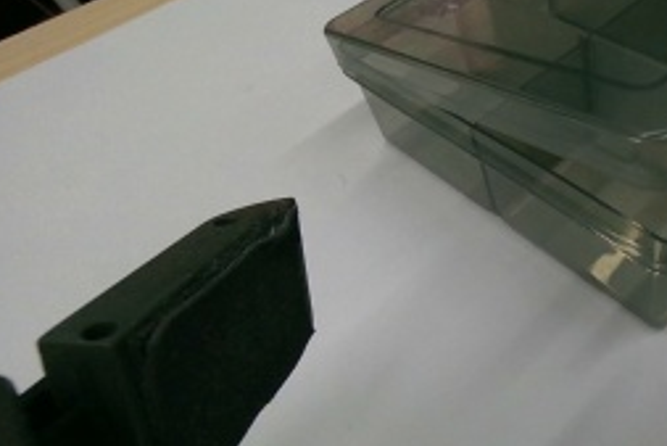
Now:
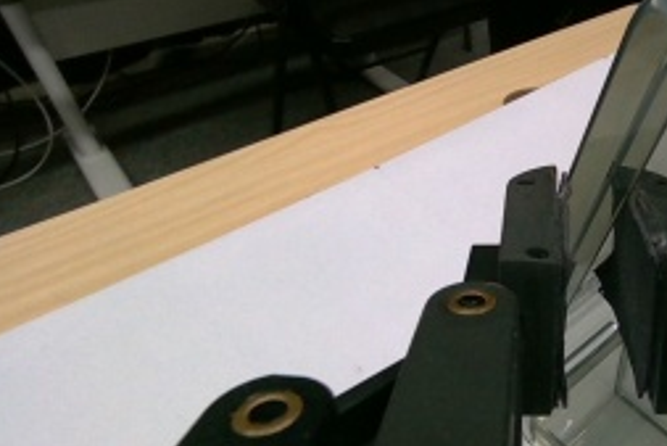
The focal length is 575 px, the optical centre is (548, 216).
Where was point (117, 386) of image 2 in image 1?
[50, 124]
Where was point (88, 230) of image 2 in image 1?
[38, 41]
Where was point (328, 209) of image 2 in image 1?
out of view
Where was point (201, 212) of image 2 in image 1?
[137, 16]
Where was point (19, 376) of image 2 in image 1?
out of view
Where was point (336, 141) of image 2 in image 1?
out of view
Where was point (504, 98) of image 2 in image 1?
out of view
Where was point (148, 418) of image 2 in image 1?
[75, 141]
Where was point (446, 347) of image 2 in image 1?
on the gripper
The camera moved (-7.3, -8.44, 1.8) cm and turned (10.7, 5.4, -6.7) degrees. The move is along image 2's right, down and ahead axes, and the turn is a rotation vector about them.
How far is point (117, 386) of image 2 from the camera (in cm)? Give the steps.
In image 1: (50, 124)
Lens distortion: small
Without the rotation = (50, 124) rotated by (-10.7, -5.4, 6.7) degrees = (-31, 164)
Parallax in y = 164 - 386 = -222 px
Pixels from centre = 164 - 216 = -52 px
Depth = (focal length × move down - pixels from centre × move ahead) / parallax = (575 × (-8.44) - (-52) × 1.8) / (-222) = (-4853 - (-93.6)) / (-222) = -4759.4 / (-222) = 21.4 cm
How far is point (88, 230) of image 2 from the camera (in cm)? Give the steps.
In image 1: (38, 41)
Lens distortion: small
Without the rotation = (38, 41) rotated by (-10.7, -5.4, 6.7) degrees = (-18, 80)
Parallax in y = 80 - 230 = -150 px
Pixels from centre = 80 - 216 = -136 px
Depth = (focal length × move down - pixels from centre × move ahead) / parallax = (575 × (-8.44) - (-136) × 1.8) / (-150) = (-4853 - (-244.8)) / (-150) = -4608.2 / (-150) = 30.7 cm
